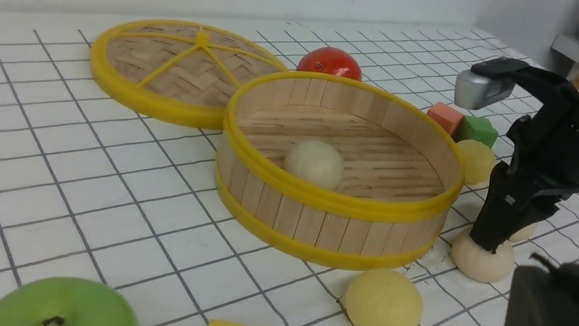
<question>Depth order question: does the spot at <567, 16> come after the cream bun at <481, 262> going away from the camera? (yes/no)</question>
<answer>yes</answer>
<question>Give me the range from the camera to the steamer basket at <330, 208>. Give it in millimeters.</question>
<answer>around 423 mm</answer>
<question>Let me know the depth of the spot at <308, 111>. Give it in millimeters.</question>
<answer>around 592 mm</answer>
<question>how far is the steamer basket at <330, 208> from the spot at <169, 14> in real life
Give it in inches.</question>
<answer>around 18.6 in</answer>
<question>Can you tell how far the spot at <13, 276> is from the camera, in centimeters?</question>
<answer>around 37.5 cm</answer>
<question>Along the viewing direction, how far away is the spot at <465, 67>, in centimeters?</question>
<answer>around 94.6 cm</answer>
